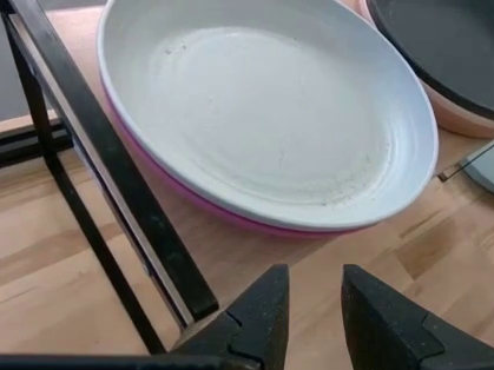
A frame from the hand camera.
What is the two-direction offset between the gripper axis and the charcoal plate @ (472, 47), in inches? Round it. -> right by 6 in, up by 3 in
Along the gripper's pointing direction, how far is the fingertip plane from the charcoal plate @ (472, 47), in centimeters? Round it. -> 29 cm
